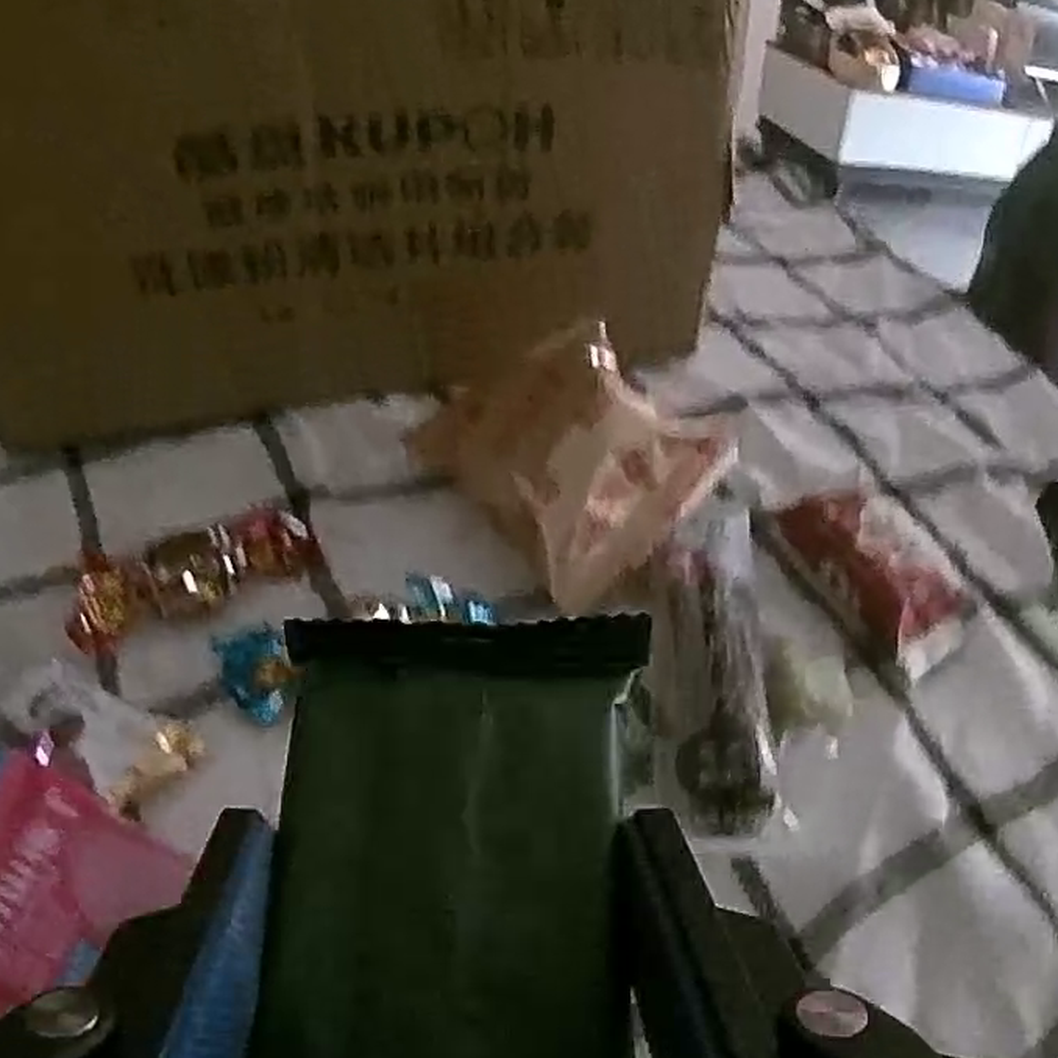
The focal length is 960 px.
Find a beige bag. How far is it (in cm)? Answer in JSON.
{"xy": [582, 468], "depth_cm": 23.2}
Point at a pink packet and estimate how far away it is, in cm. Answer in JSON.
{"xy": [13, 905], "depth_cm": 15.1}
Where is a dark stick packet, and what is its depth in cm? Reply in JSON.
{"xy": [715, 687], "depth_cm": 20.3}
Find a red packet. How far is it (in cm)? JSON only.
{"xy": [871, 570], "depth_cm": 22.7}
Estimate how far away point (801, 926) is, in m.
0.176
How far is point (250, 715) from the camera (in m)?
0.213
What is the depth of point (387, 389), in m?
0.295
